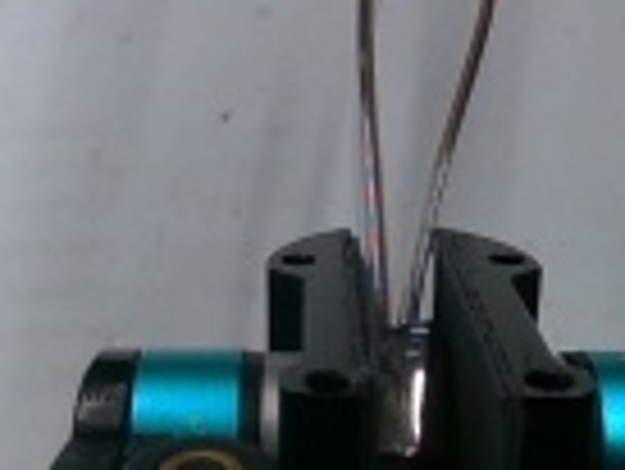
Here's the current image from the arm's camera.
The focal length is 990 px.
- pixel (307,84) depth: 26.2 cm.
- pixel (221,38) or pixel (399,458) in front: Pixel (399,458).
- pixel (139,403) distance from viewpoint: 8.4 cm.
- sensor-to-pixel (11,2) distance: 28.1 cm.
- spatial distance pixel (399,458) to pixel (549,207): 16.2 cm.
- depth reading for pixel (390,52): 26.3 cm.
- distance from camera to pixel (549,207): 24.3 cm.
